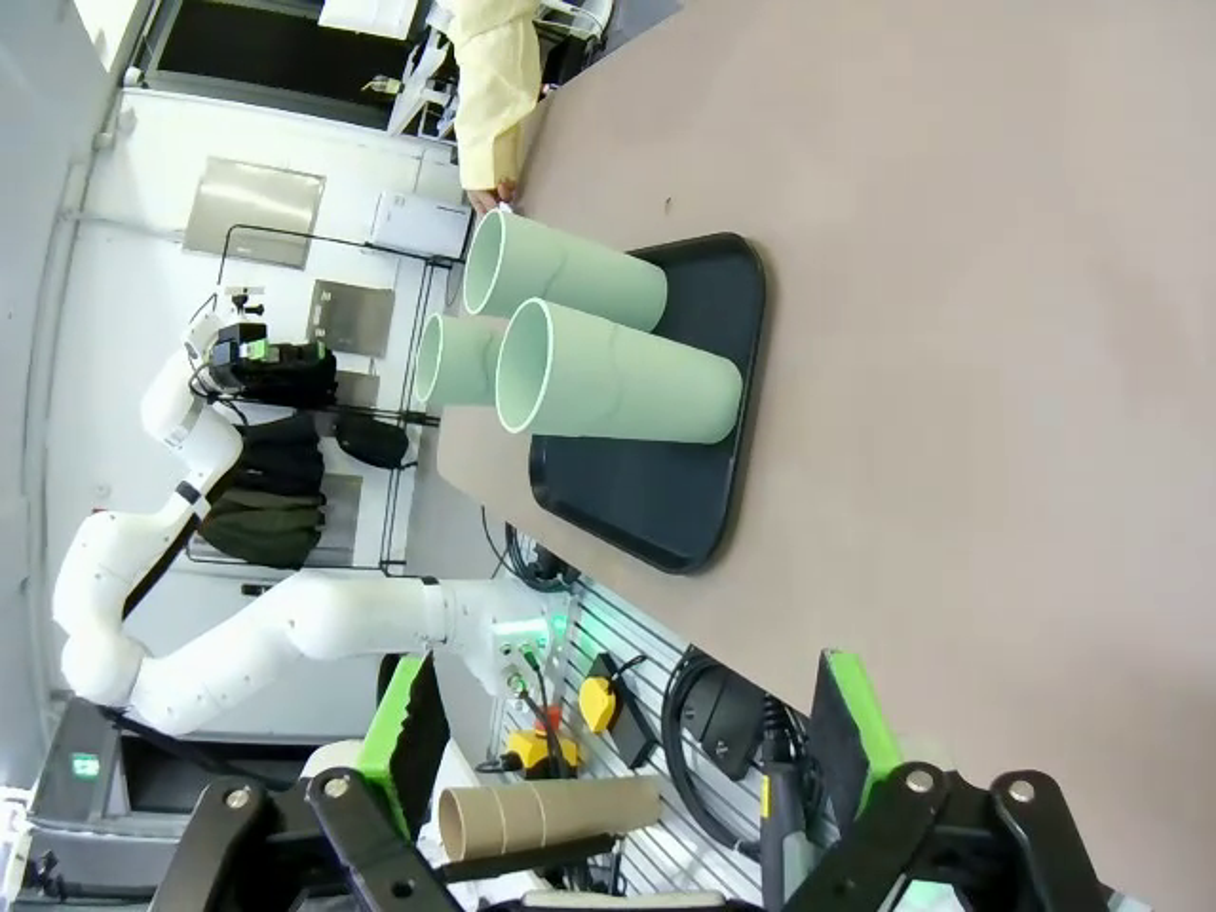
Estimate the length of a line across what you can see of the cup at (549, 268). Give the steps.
Actual span ≈ 17.1 cm
Edge pixels: (468, 261), (666, 280)
Span in the image = √((666 - 468)² + (280 - 261)²) = 199 px
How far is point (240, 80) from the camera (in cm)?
350.1
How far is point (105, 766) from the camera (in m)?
3.414
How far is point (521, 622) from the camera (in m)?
0.976
